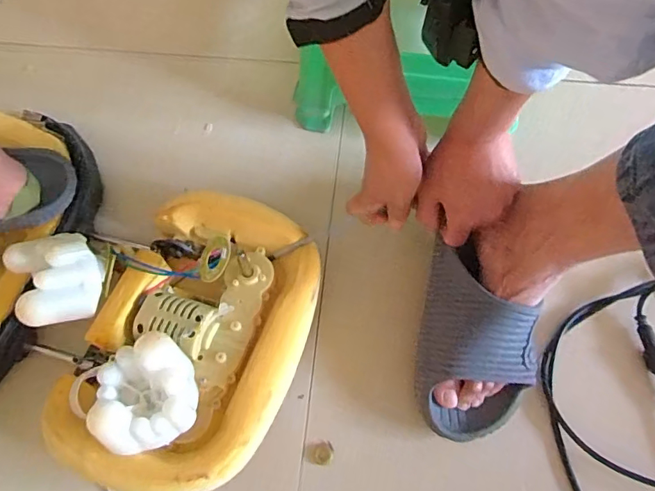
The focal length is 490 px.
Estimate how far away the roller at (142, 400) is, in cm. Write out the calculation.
Edge pixels: (143, 334), (143, 452)
Actual size ≈ 9.9 cm
Size in pixels = 452 − 334 = 118 px
Distance from the camera = focal length × actual size ÷ size in pixels = 490 × 9.9 ÷ 118 = 41.1 cm
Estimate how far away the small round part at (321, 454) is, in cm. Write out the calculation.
Edge pixels: (303, 453), (334, 453)
Actual size ≈ 3.0 cm
Size in pixels = 334 − 303 = 31 px
Distance from the camera = focal length × actual size ÷ size in pixels = 490 × 3.0 ÷ 31 = 47.4 cm
